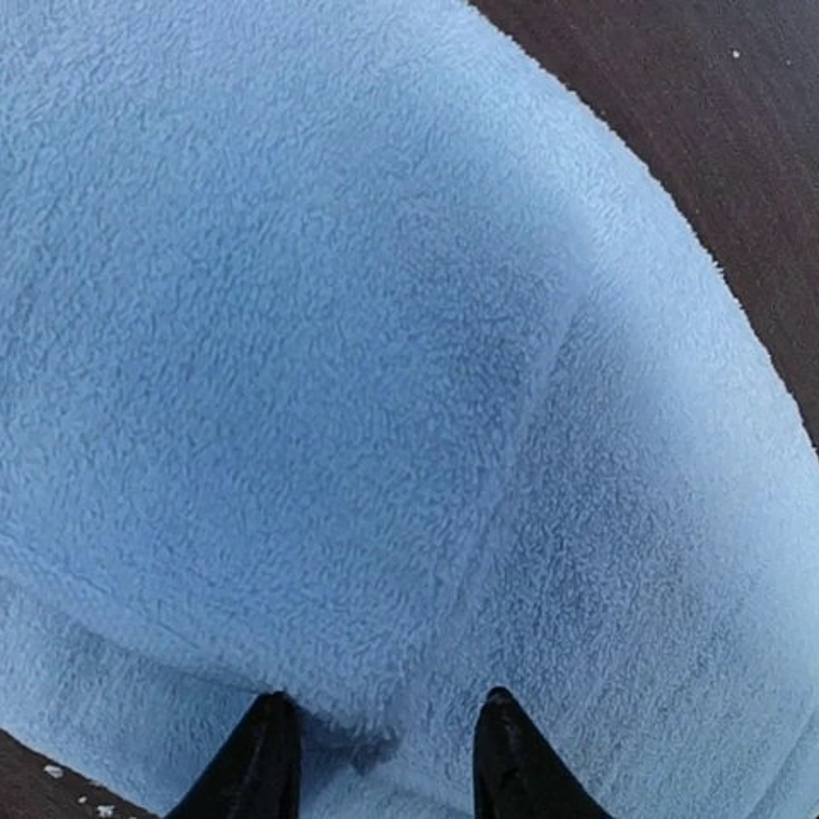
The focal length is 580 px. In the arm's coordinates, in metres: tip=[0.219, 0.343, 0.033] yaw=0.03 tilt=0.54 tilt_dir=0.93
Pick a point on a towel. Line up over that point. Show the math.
Towel: pixel (275, 350)
Where the gripper would land: (360, 682)
Offset right in the image ≈ -0.015 m
Offset up in the image ≈ 0.064 m
Image right, in the arm's axes = (cos(yaw), sin(yaw)) = (cos(0.03), sin(0.03)) = (1.000, 0.030)
Image up, in the arm's axes = (-sin(yaw), cos(yaw)) = (-0.030, 1.000)
Move = offset right * image right + offset up * image up = -0.015 * (1.000, 0.030) + 0.064 * (-0.030, 1.000) = (-0.017, 0.064) m
Goal = tip + move = (0.219, 0.343) + (-0.017, 0.064) = (0.202, 0.407) m
Distance to move = sqrt((-0.017)^2 + 0.064^2) = 0.066 m
Lined up before moving (within 0.02 m)? 0.066 >= 0.02, so no
